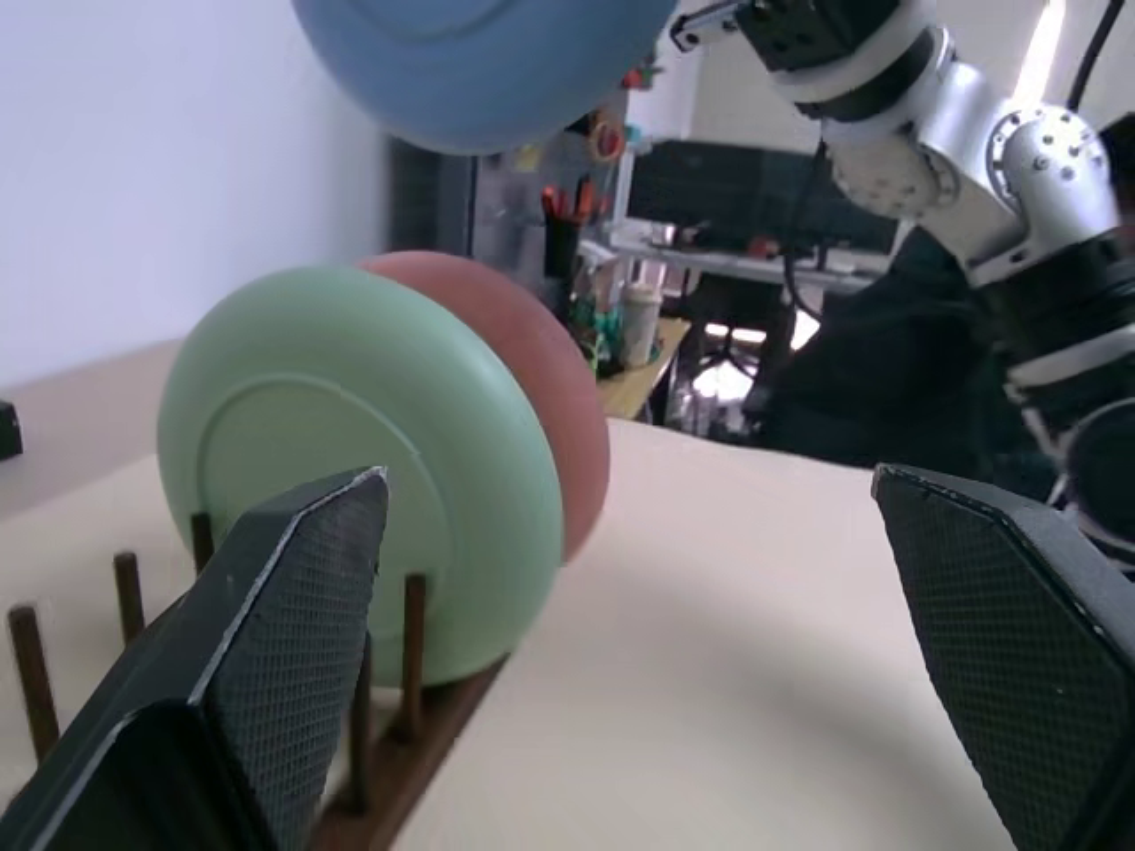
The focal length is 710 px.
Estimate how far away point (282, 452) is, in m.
0.254
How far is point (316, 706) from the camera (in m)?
0.074
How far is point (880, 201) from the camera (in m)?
0.320
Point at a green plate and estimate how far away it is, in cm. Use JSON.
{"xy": [316, 373], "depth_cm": 23.6}
